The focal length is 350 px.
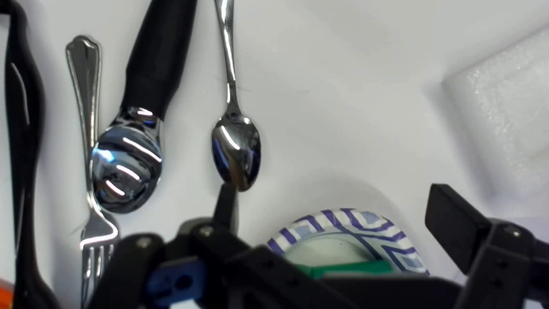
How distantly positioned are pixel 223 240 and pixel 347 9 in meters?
0.247

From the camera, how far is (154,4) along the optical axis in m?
0.240

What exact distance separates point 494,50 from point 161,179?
1.026 feet

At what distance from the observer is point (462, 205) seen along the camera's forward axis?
0.137 metres

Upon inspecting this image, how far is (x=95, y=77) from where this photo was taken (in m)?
0.243

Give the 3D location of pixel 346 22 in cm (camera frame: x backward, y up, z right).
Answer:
(-29.2, 10.9, 5.9)

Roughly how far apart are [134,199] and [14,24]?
13.9cm

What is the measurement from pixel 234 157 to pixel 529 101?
10.35 inches

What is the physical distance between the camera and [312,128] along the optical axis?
28.3 centimetres

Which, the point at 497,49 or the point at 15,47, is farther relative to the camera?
the point at 497,49

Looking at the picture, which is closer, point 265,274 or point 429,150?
point 265,274

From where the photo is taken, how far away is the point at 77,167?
240 mm

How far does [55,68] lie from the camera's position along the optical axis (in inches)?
9.40

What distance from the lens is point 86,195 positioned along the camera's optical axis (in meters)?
0.241

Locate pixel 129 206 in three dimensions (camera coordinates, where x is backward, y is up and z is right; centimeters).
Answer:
(-22.7, -3.4, -9.5)

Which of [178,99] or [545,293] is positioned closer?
[545,293]

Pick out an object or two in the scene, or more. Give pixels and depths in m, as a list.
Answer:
- patterned bowl (353,217): 0.251 m
- fork (84,74): 0.240 m
- scoop (158,54): 0.235 m
- spoon (229,54): 0.268 m

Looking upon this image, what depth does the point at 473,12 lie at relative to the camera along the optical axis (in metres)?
0.322
